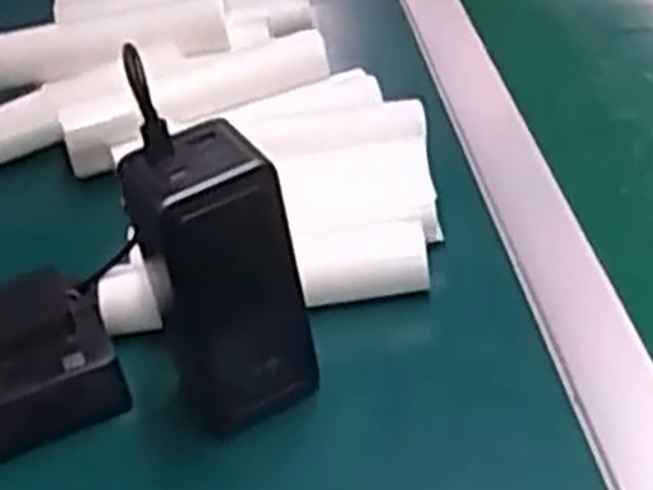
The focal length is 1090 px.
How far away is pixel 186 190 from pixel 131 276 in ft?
0.45

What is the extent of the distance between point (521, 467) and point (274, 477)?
117 millimetres

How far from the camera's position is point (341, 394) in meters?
0.54

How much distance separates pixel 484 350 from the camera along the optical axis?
0.53 m

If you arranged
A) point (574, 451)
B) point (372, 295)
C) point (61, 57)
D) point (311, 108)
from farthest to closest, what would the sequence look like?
point (61, 57) > point (311, 108) > point (372, 295) > point (574, 451)

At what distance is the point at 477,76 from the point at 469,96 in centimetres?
2.3

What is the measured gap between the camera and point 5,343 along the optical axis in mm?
507

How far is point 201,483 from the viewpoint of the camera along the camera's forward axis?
536mm

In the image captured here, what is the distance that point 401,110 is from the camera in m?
0.63

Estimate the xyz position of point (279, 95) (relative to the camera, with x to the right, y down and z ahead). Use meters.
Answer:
(-0.030, -0.094, 0.684)

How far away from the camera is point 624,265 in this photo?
0.56 meters

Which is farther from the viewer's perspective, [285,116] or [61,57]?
[61,57]

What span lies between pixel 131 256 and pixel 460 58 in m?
0.33

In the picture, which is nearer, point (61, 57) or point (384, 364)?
point (384, 364)

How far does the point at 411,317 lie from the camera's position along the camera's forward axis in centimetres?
55.3

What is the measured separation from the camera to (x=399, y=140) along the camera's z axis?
61.4 cm

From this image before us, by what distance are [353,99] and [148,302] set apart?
7.33 inches

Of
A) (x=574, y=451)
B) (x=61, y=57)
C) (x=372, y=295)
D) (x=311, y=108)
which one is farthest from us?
(x=61, y=57)

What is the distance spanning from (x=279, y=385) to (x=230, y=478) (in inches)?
2.67

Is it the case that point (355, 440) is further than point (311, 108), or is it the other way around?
point (311, 108)

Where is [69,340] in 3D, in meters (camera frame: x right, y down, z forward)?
(-0.118, 0.043, 0.514)

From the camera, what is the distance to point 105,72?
72.1 cm

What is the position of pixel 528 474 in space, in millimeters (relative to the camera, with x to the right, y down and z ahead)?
(92, 104, 507)
